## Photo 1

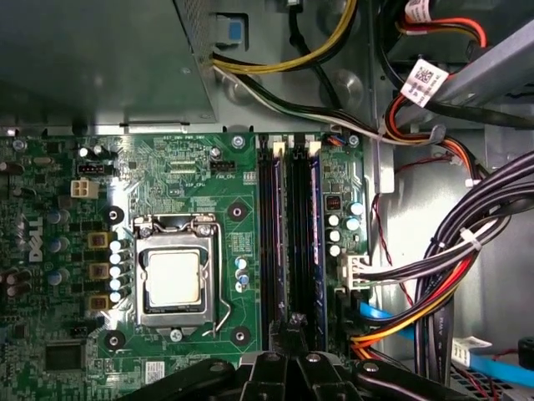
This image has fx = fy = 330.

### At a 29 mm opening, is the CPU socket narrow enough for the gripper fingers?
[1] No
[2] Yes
[1] No

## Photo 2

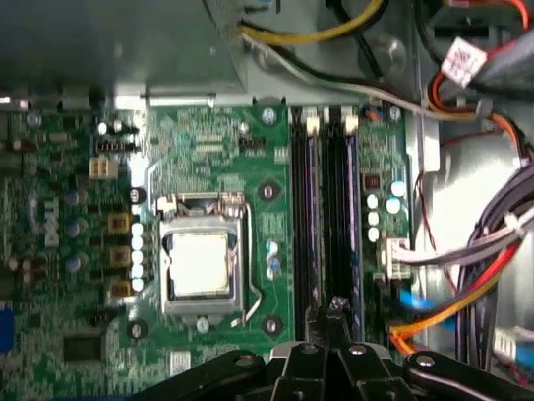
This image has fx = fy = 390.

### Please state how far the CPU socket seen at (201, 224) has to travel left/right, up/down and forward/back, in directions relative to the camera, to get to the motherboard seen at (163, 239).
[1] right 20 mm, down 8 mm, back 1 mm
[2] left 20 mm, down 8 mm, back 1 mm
[2] left 20 mm, down 8 mm, back 1 mm

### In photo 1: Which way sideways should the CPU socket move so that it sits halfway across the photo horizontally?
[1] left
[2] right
[2] right

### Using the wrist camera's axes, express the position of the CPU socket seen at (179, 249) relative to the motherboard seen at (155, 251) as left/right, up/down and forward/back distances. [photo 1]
Right 14 mm, up 0 mm, forward 0 mm.

